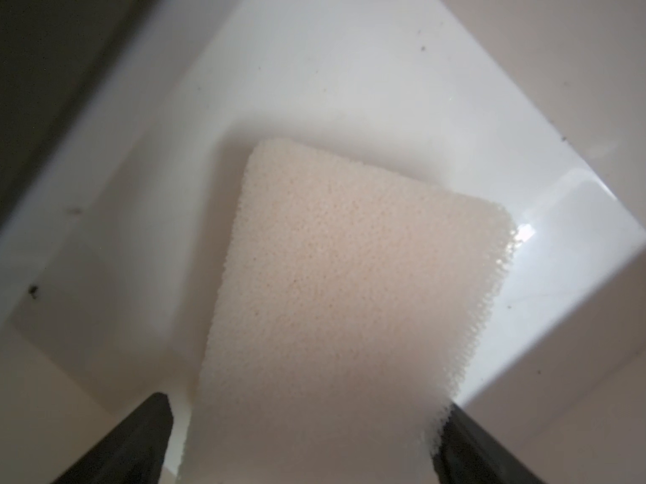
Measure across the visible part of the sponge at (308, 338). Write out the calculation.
Actual span ≈ 6.9 cm
Endpoints: (213, 317), (463, 372)
Span in pixels = √((463 − 213)² + (372 − 317)²) = 256 px
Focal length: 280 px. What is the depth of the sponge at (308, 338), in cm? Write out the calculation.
Depth = focal length × actual span / span in pixels = 280 × 6.9 / 256 = 7.5 cm
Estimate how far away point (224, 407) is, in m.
0.082
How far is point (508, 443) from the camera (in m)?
0.106
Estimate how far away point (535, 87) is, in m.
0.087
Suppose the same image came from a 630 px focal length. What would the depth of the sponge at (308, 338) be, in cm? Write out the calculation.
Depth = focal length × actual span / span in pixels = 630 × 6.9 / 256 = 17.0 cm
